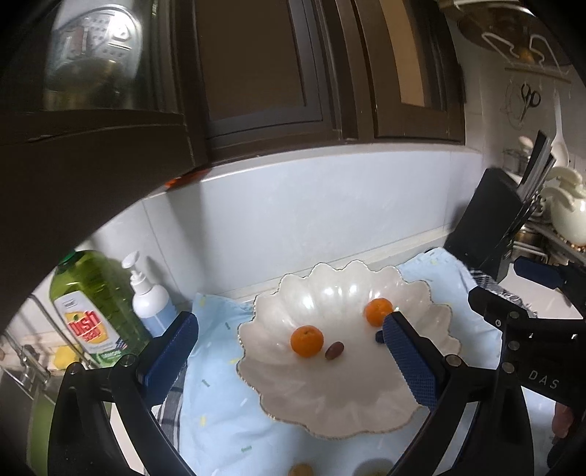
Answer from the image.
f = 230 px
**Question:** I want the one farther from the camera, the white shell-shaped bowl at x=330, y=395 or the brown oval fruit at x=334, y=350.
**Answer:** the brown oval fruit

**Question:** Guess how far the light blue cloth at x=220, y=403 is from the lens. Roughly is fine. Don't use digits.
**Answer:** twenty-four centimetres

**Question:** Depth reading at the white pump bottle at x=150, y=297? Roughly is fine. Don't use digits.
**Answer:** twenty-six centimetres

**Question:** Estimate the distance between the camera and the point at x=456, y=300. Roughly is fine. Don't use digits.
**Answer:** thirty-three centimetres

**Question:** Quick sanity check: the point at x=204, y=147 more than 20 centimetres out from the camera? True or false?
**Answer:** true

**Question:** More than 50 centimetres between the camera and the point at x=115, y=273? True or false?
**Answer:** false

